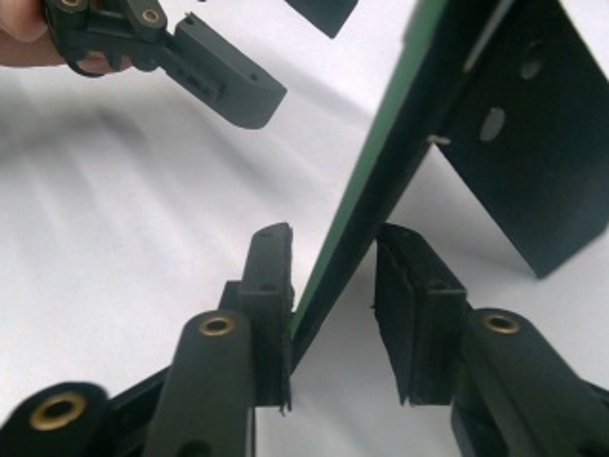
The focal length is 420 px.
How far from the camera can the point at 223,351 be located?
6.2 centimetres

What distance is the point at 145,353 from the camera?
15.3 cm

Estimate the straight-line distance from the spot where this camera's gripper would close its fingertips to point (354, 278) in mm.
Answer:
64

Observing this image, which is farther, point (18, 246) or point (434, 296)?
point (18, 246)

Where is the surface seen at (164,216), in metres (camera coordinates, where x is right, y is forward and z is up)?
(-0.068, 0.199, 0.006)

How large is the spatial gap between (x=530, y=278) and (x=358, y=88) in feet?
0.534

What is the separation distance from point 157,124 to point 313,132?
0.312ft

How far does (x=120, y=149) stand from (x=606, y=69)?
32.0 cm

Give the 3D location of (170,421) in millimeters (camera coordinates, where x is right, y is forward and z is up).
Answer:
(-16, 50, -23)

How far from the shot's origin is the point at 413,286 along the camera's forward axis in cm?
7.7

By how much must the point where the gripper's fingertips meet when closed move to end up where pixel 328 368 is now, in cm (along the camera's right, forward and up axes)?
(0.1, 3.6, -4.4)

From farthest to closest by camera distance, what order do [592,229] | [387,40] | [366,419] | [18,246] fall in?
[387,40] > [18,246] > [592,229] > [366,419]

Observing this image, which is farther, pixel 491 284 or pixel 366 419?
pixel 491 284

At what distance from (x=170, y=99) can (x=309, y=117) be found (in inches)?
3.65

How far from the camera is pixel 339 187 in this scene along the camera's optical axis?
21.0 centimetres

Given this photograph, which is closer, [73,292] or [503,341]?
[503,341]

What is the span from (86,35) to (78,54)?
0.079 feet

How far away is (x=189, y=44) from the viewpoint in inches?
5.91

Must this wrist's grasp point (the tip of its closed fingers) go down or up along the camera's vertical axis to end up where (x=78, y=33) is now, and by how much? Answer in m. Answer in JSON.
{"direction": "up", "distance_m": 0.078}

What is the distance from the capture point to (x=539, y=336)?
0.065 meters

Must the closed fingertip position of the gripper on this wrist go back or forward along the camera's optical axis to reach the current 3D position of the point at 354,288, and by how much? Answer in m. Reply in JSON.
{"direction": "forward", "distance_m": 0.058}

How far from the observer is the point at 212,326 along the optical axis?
0.225ft

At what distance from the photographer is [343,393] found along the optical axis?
0.466 ft

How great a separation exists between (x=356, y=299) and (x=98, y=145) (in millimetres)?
175

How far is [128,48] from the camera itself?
0.511 feet

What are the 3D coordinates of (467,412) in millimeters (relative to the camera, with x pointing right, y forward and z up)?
(28, 71, -32)

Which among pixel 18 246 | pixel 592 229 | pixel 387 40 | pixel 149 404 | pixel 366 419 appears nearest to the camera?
pixel 149 404
